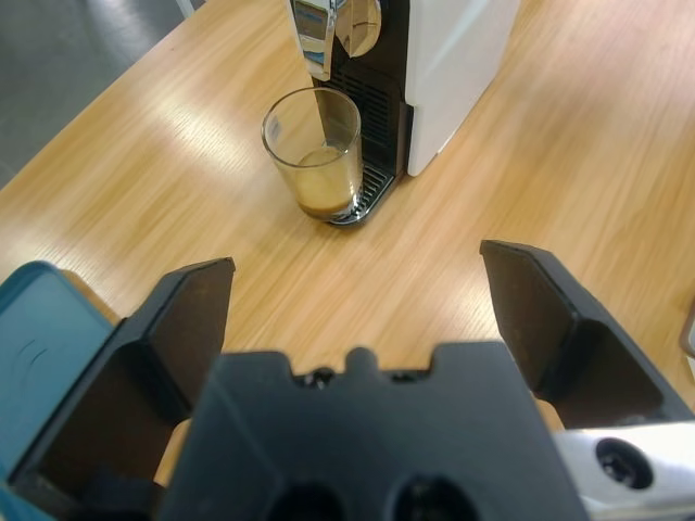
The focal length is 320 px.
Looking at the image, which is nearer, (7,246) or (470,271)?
(470,271)

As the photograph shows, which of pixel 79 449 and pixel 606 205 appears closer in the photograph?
pixel 79 449

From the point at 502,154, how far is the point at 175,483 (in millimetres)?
377

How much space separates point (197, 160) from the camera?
0.363 m

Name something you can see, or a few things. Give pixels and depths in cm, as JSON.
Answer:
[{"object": "tan-brown coffee", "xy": [324, 195], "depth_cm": 26.0}]

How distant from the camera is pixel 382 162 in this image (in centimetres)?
30.1

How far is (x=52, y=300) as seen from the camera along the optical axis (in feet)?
1.049

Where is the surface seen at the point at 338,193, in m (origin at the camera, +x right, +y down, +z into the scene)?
(-0.014, -0.072, 0.265)

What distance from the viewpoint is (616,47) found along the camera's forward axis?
370mm

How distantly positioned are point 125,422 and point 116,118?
1.525ft

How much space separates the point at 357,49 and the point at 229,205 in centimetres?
20.7

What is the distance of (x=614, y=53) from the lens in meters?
0.367

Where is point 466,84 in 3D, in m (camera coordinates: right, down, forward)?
(0.102, -0.180, 0.293)

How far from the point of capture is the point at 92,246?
1.106ft

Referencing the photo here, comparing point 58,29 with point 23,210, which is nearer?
point 23,210

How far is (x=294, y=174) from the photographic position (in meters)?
0.234

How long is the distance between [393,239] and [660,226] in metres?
0.250

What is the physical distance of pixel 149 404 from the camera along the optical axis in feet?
0.251
